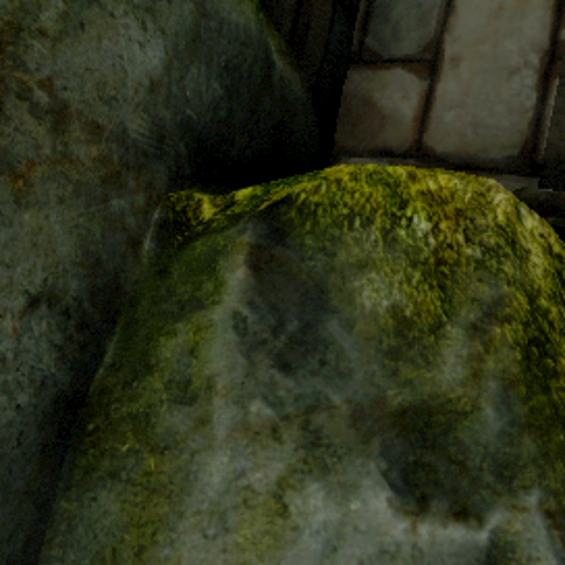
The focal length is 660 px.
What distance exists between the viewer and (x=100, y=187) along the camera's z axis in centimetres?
109

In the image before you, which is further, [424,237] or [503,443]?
[424,237]

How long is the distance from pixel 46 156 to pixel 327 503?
657mm

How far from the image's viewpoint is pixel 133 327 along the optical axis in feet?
3.67

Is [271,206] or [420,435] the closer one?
[420,435]

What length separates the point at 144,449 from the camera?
1018 millimetres

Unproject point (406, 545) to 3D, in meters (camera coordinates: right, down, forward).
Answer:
(0.17, 0.37, 0.96)

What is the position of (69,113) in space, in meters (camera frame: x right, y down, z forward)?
(-0.34, -0.27, 1.03)

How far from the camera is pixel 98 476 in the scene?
1028 mm

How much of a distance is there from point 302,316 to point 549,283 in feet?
1.66

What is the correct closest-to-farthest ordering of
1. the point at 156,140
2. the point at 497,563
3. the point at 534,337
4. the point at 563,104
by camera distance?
the point at 497,563, the point at 534,337, the point at 156,140, the point at 563,104

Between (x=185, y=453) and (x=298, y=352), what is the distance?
23cm

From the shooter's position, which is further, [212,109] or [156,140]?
[212,109]

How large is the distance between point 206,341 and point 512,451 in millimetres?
482

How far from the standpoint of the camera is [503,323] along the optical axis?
1122mm

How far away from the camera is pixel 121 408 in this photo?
1058 mm

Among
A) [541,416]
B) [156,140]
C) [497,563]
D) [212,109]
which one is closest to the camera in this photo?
[497,563]

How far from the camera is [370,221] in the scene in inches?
46.3

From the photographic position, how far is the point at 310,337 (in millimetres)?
1029

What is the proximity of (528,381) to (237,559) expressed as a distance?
1.72 feet

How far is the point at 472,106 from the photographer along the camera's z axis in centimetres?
195

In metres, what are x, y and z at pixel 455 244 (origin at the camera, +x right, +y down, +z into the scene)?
(0.30, -0.07, 1.21)

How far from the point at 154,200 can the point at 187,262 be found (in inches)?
6.4
